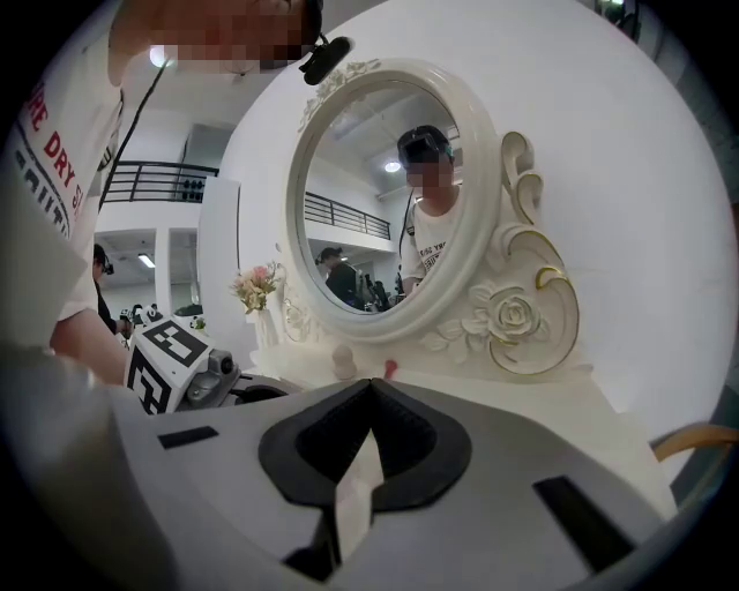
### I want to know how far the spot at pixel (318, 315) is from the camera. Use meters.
0.404

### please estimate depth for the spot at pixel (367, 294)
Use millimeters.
363

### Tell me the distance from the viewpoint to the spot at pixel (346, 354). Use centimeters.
28.3

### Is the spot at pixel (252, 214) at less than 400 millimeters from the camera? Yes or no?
no

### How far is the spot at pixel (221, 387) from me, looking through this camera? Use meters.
0.124

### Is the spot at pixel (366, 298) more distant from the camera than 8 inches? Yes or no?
yes

